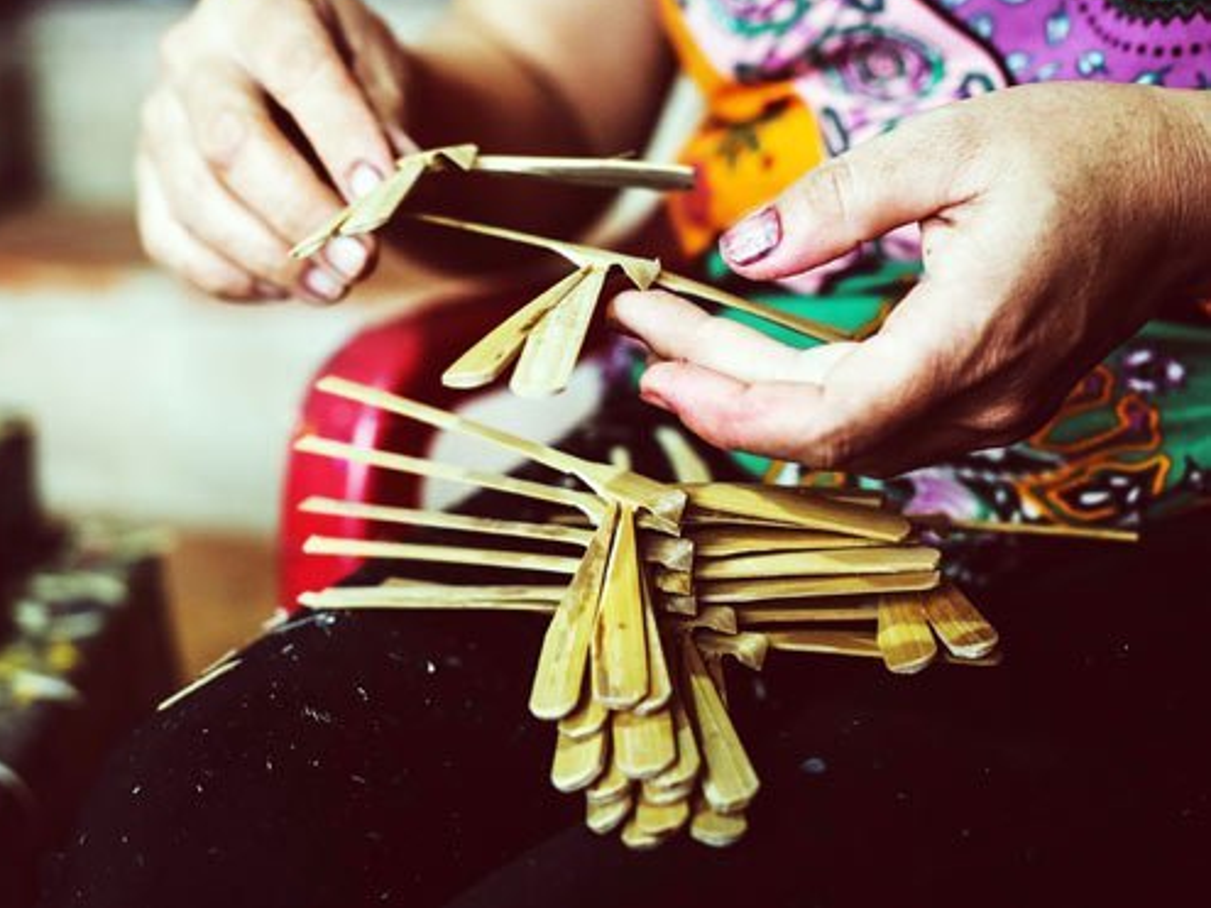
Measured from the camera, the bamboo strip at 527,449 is 20.4 in away.
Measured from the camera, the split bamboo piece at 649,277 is 18.8 in away.
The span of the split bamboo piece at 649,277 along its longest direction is 4.1 in.
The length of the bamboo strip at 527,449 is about 3.7 in.
